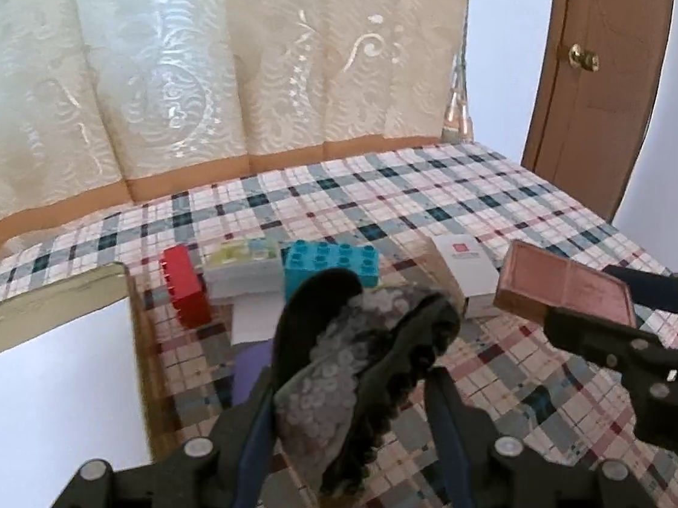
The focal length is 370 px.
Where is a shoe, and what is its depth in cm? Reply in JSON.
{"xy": [352, 351], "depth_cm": 10.4}
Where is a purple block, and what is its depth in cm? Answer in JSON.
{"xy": [251, 357], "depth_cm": 21.0}
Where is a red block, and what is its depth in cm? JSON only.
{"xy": [188, 294], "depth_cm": 23.1}
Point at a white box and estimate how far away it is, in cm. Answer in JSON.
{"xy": [463, 270], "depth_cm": 27.3}
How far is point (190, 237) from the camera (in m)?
0.329
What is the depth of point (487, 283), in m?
0.264
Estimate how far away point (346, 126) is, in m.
0.446
